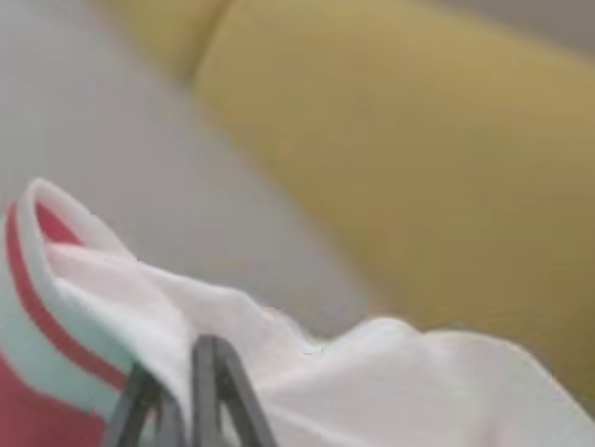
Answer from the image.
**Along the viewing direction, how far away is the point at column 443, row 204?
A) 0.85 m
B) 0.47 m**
A)

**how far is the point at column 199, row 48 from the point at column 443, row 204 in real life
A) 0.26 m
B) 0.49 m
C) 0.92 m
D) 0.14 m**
C)

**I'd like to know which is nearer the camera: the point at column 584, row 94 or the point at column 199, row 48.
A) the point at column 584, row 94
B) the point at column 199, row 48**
A)

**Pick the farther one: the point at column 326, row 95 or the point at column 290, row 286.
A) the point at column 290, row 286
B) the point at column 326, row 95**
B)

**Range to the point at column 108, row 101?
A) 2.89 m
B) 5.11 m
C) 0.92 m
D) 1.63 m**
C)

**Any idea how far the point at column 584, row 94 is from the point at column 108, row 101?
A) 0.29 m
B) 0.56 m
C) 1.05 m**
B)

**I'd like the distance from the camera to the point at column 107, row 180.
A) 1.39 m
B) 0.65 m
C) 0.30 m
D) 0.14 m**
B)

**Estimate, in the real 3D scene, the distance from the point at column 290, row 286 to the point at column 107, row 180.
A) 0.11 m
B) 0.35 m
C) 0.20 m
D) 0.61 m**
C)

